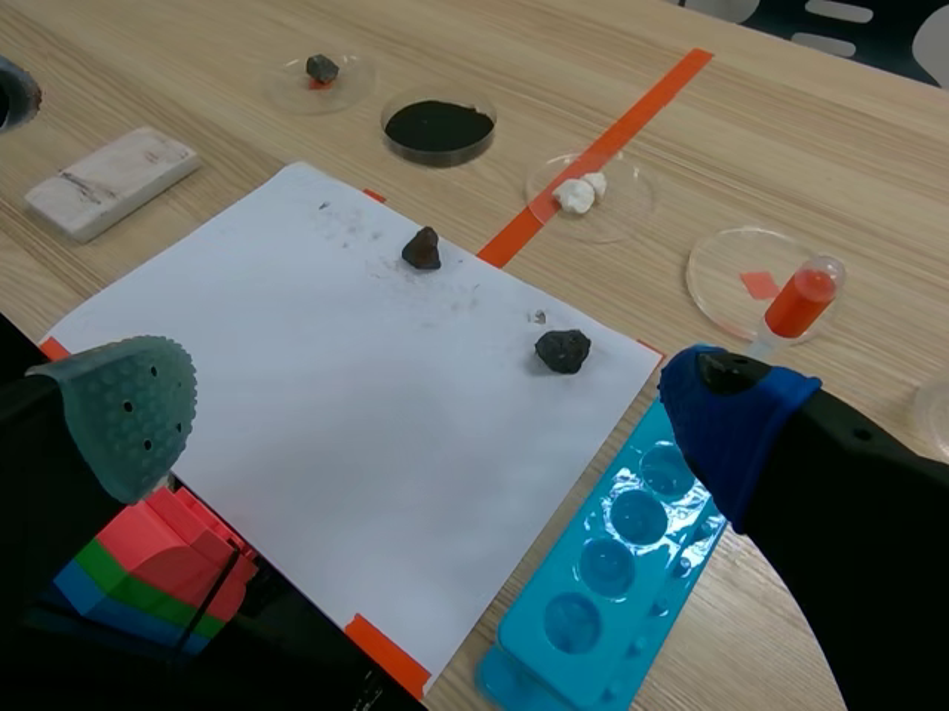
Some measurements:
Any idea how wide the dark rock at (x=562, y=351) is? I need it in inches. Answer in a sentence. To fit around the dark rock at (x=562, y=351), the fingers should spread 1.0 in.
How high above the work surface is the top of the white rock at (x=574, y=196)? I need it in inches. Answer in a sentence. Measured up from the work surface, the highest point of the white rock at (x=574, y=196) is at 0.7 in.
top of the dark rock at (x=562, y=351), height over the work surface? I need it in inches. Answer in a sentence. Measured up from the work surface, the highest point of the dark rock at (x=562, y=351) is at 0.7 in.
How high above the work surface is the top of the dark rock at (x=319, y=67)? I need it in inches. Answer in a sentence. Measured up from the work surface, the highest point of the dark rock at (x=319, y=67) is at 0.8 in.
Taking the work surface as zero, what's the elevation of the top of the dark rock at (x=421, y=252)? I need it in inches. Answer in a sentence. Measured up from the work surface, the highest point of the dark rock at (x=421, y=252) is at 0.7 in.
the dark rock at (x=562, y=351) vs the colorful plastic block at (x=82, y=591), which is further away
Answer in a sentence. Between the dark rock at (x=562, y=351) and the colorful plastic block at (x=82, y=591), the greater distance from the camera belongs to the dark rock.
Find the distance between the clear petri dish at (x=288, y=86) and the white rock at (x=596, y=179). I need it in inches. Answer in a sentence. A string stretched from the clear petri dish at (x=288, y=86) to the white rock at (x=596, y=179) would measure 11.2 in.
